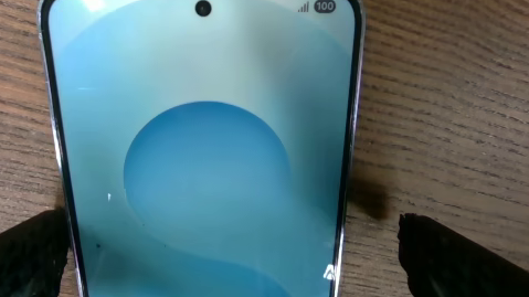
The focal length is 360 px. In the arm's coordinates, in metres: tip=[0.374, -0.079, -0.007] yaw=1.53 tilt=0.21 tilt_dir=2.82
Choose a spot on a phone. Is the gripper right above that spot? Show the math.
Phone: at (207, 149)
Spot straight below the gripper: (236, 232)
Error right in the picture ~ -0.008 m
Error up in the picture ~ 0.024 m
Picture right, in the arm's axes = (cos(yaw), sin(yaw)) = (cos(1.53), sin(1.53)) = (0.041, 0.999)
Picture up, in the arm's axes = (-sin(yaw), cos(yaw)) = (-0.999, 0.041)
Move = error right * picture right + error up * picture up = -0.008 * (0.041, 0.999) + 0.024 * (-0.999, 0.041) = (-0.024, -0.007) m
New position = tip + move = (0.374, -0.079) + (-0.024, -0.007) = (0.350, -0.086) m
Distance to move = sqrt((-0.024)**2 + (-0.007)**2) = 0.025 m
Lined up (within 0.02 m)? 0.025 >= 0.02, so no
